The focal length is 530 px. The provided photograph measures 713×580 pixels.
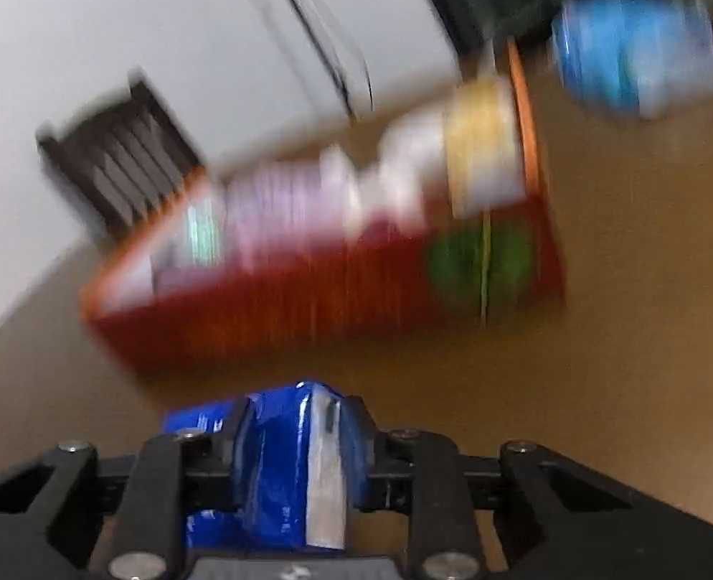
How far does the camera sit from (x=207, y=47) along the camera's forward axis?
1497mm

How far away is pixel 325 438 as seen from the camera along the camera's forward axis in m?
0.135

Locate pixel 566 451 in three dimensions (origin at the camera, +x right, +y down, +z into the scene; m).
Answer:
(0.081, 0.061, 0.186)

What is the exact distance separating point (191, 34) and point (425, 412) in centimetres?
154.6

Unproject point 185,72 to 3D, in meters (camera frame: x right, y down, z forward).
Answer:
(-0.479, -0.625, 1.387)

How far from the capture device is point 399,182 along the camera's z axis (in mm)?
373

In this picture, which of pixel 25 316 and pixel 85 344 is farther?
pixel 25 316

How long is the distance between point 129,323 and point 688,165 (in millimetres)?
381

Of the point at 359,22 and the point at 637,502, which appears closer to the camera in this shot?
the point at 637,502

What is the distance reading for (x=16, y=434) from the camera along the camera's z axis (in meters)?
0.404

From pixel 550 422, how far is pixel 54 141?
3.295 feet

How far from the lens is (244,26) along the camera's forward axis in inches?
66.87

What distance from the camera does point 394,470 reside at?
96 millimetres

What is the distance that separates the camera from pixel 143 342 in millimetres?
345

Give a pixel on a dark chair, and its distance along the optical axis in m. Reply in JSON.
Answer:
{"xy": [124, 158], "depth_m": 1.069}

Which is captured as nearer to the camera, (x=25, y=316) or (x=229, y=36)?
(x=25, y=316)

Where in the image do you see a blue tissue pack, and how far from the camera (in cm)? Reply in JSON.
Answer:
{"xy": [289, 467], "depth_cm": 12.8}

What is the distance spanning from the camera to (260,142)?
5.427ft

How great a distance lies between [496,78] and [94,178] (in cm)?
85.2
